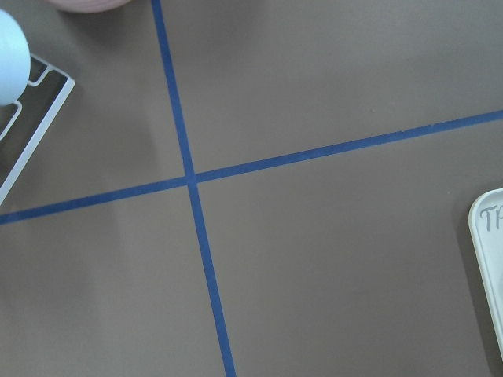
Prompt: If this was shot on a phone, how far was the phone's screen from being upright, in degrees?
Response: 85°

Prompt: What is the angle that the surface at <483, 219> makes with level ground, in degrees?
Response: 2°

